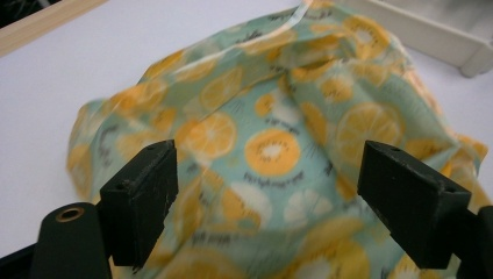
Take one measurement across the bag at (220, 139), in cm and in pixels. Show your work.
Actual size ~ 31.5 cm
Opposite edges: (70, 139), (473, 139)
Size in the image = 473 - 70 = 403 px
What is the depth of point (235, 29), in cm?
21.1
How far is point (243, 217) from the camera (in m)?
0.189
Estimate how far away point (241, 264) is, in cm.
11.5
